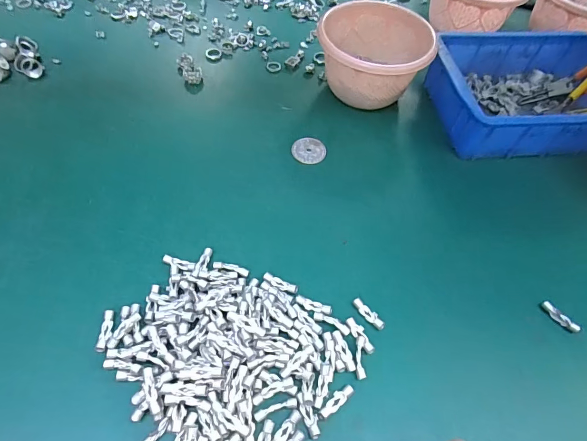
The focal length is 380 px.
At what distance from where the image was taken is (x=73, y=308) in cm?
34.7

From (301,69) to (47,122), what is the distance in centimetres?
34.8

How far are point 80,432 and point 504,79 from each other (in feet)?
2.184

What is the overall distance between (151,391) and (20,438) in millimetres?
105

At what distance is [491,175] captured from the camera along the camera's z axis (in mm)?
491

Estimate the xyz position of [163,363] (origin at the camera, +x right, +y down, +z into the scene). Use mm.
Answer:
(-109, 119, 317)

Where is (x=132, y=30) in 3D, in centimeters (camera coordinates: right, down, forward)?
(-25.3, -29.8, 59.3)

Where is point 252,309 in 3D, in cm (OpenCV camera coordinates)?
(-3.7, 8.1, 34.4)

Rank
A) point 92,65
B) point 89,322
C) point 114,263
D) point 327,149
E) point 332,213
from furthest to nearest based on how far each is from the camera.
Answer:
point 92,65
point 327,149
point 332,213
point 114,263
point 89,322

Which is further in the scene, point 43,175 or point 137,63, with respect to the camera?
point 137,63

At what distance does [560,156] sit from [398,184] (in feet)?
0.766

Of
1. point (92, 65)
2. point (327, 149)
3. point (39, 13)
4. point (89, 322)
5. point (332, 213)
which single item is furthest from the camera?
point (39, 13)

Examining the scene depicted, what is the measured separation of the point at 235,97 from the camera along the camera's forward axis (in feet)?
1.717

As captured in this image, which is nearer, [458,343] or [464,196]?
[458,343]

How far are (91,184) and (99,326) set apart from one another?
17.2 centimetres

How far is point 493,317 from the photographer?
0.376 metres

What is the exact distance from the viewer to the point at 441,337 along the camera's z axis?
1.185 feet

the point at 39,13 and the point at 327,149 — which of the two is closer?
the point at 327,149

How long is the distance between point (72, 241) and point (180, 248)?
11.1 centimetres

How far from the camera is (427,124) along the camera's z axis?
0.535 meters

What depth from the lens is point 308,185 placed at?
17.72 inches

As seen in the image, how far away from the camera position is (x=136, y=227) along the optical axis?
40.3 cm

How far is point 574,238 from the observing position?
434 millimetres
